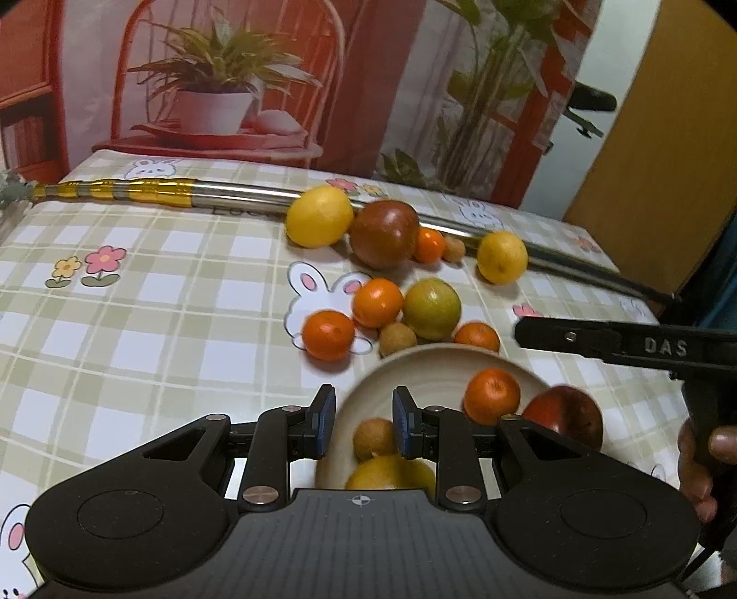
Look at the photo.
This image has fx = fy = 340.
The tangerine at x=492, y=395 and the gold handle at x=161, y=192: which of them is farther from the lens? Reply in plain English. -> The gold handle is further away.
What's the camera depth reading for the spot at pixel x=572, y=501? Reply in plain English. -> Around 0.051 meters.
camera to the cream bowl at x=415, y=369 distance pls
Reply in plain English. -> Roughly 0.217 meters.
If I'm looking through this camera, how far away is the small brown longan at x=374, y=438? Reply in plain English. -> About 0.164 meters from the camera.
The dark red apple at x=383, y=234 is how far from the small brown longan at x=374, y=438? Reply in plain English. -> Just about 0.170 meters.
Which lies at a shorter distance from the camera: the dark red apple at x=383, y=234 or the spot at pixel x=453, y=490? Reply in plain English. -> That would be the spot at pixel x=453, y=490.
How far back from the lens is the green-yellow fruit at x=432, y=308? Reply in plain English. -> Around 0.243 meters.
